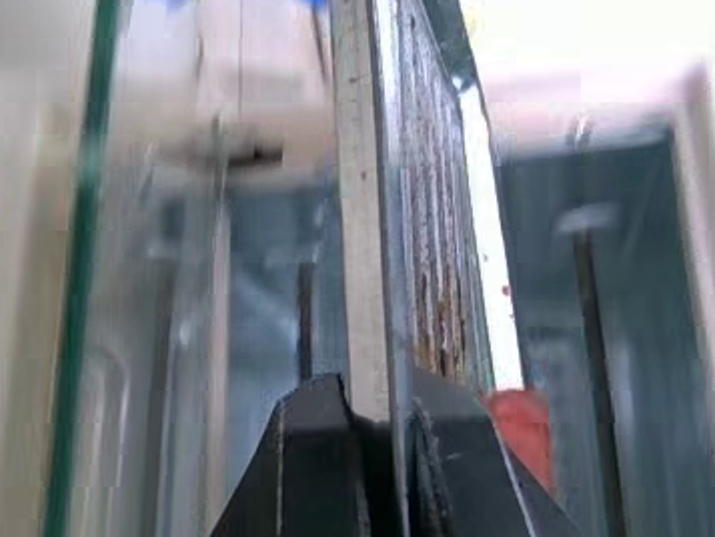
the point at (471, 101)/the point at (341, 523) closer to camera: point at (341, 523)
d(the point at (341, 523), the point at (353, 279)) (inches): 0.9
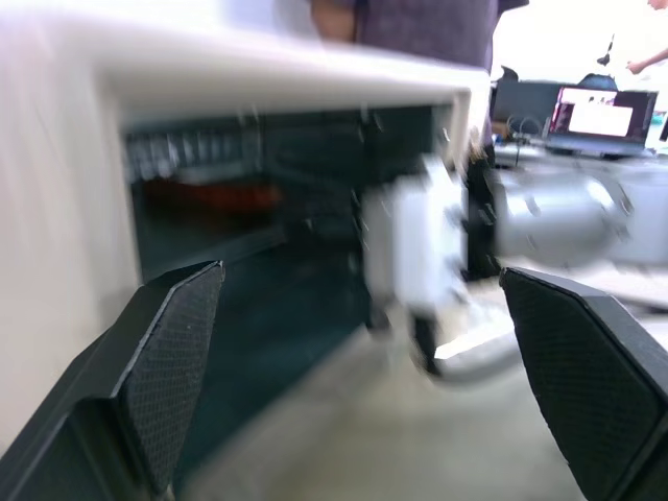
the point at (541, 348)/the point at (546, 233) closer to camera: point at (541, 348)
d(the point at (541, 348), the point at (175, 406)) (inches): 2.8
